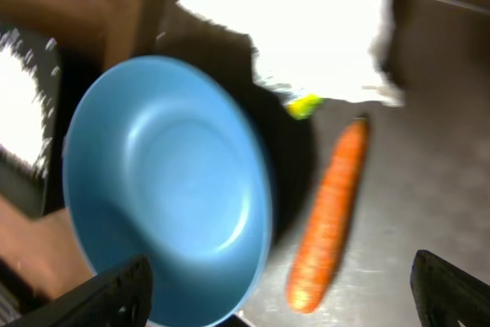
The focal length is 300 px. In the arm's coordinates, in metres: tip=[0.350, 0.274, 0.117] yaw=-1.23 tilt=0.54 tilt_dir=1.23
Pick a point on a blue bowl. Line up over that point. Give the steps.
Blue bowl: pixel (167, 181)
Where the gripper would land: (346, 207)
Error right in the image ≈ -0.162 m
Error up in the image ≈ 0.003 m
Image right, in the arm's axes = (cos(yaw), sin(yaw)) = (cos(-1.23), sin(-1.23)) = (0.334, -0.942)
Image up, in the arm's axes = (-sin(yaw), cos(yaw)) = (0.942, 0.334)
Move = error right · image right + error up · image up = -0.162 · (0.334, -0.942) + 0.003 · (0.942, 0.334) = (-0.051, 0.154) m
Target = tip + move = (0.350, 0.274) + (-0.051, 0.154) = (0.299, 0.428) m
Length of the move = √((-0.051)² + 0.154²) = 0.162 m
Lined up already (within 0.02 m)? 0.162 ≥ 0.02, so no
